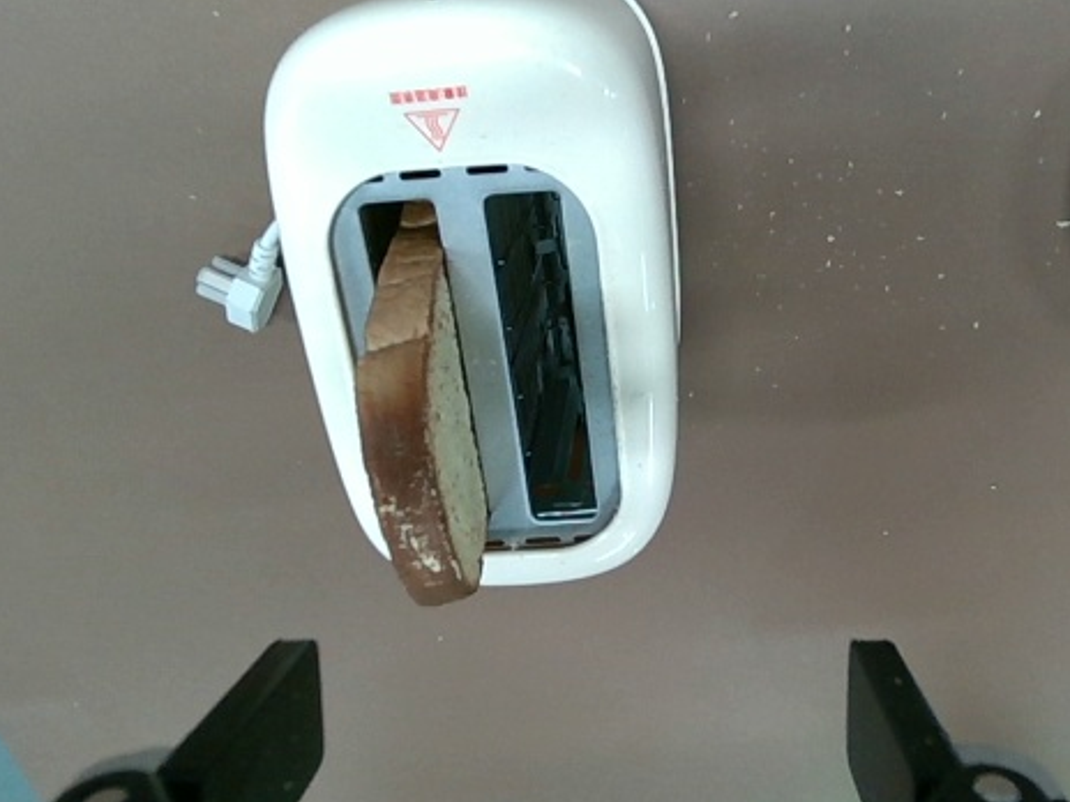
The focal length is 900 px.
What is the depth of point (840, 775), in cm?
62.1
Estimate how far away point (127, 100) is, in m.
0.44
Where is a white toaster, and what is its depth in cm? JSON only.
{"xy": [473, 254], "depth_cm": 30.0}
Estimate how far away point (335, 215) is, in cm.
29.2
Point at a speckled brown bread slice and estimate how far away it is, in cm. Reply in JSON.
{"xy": [423, 427], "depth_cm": 24.9}
